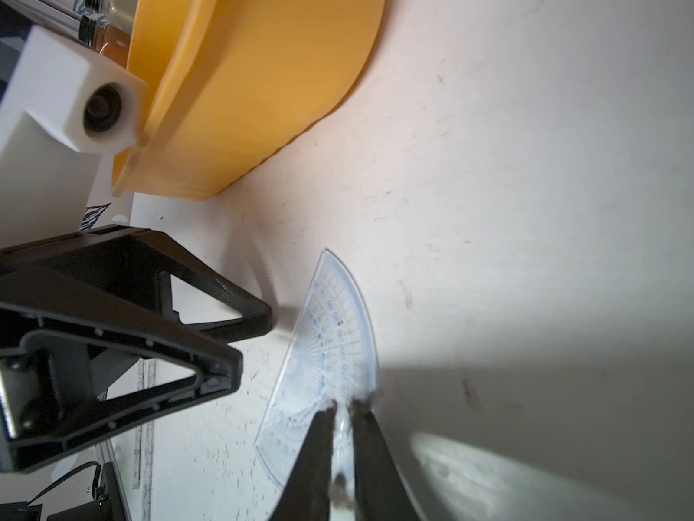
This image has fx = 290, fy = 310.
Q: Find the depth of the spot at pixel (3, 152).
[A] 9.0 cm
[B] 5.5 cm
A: A
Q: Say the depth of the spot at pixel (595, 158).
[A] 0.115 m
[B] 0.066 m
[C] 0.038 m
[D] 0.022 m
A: B
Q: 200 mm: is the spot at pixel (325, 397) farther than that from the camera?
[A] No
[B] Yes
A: A
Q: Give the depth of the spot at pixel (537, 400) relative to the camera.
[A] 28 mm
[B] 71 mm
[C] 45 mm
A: B
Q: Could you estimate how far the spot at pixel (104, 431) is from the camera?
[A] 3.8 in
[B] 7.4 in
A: A
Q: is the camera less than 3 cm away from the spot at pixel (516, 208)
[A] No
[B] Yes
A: A
